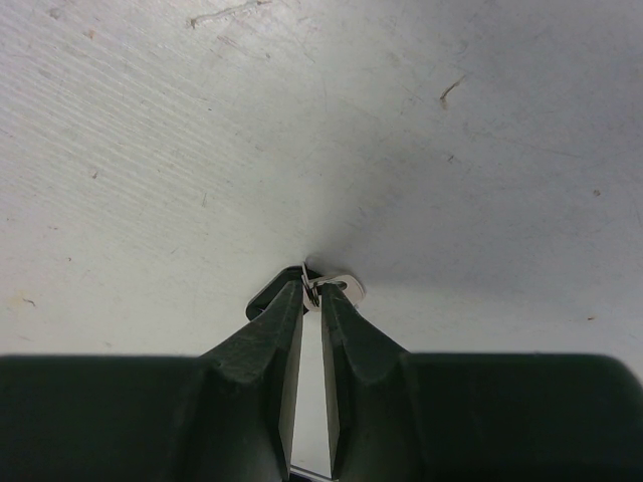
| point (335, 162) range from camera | 11.9 cm. |
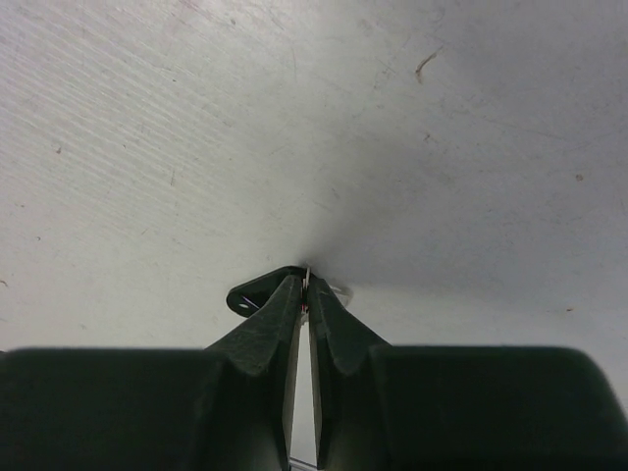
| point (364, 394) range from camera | 4.1 cm. |
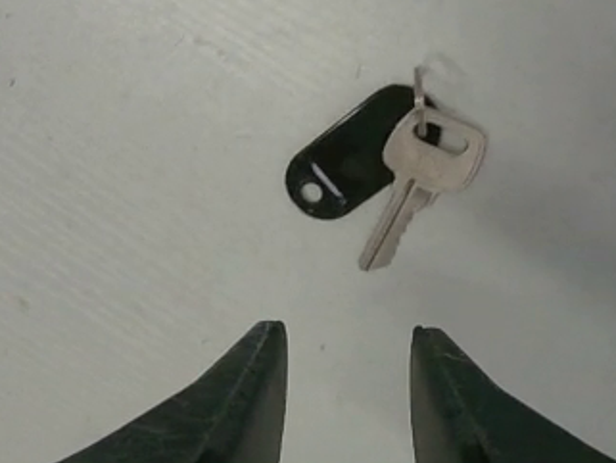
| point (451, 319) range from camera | 22.1 cm. |
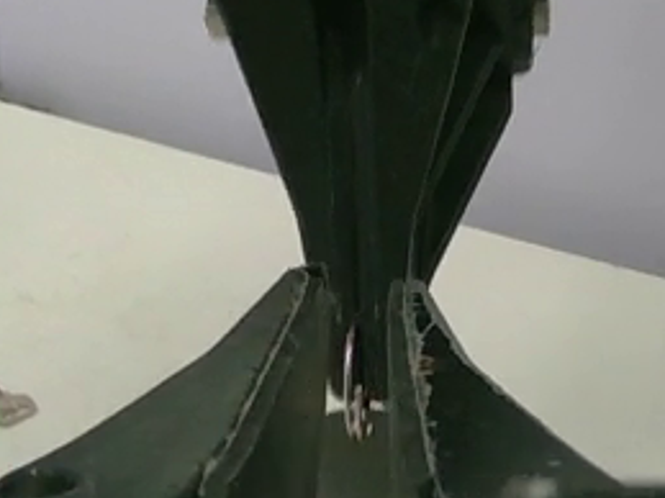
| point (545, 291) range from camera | 70.4 cm. |
